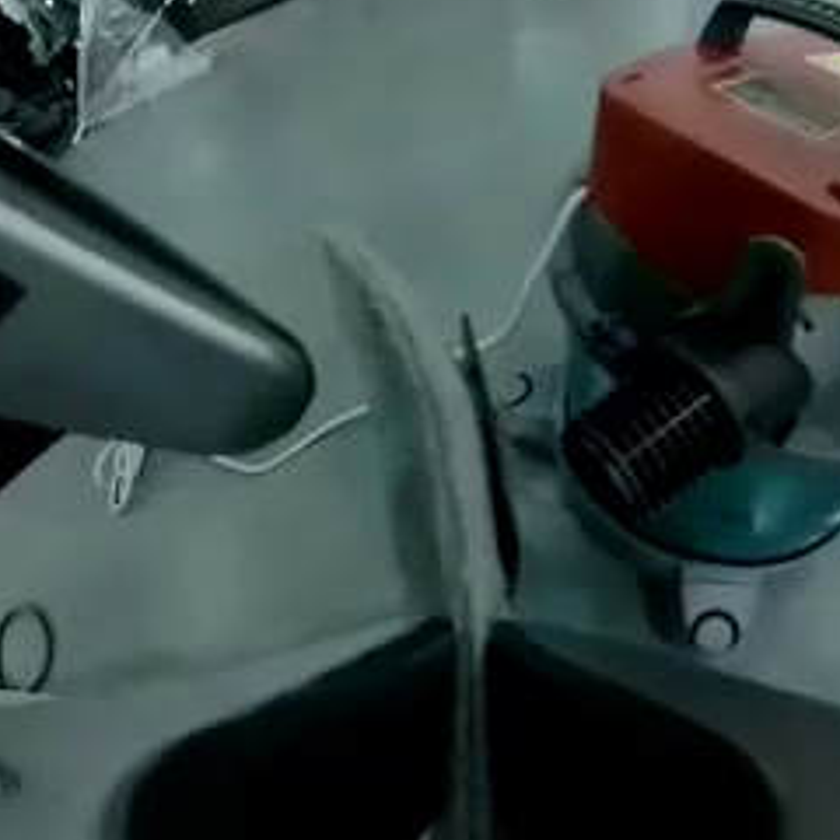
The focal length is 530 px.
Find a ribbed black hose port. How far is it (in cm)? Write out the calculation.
Pixel: (659, 428)
Edge pixels: (616, 391), (685, 488)
Size in pixels = √((685 − 616)² + (488 − 391)²) = 119 px
Physical size ≈ 4.3 cm
Depth = focal length × physical size / size in pixels = 530 × 4.3 / 119 = 19.2 cm
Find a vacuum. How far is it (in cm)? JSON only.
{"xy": [768, 274], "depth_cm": 17.3}
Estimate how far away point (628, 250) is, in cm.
24.9
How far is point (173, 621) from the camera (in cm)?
55.3
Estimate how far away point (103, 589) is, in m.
0.586
